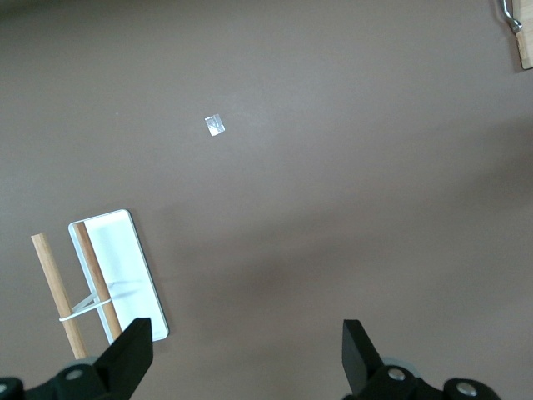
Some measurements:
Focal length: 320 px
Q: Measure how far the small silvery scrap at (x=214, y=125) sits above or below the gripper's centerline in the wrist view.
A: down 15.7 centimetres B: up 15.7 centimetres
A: B
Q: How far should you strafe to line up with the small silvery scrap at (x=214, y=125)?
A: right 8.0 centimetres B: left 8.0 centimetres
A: B
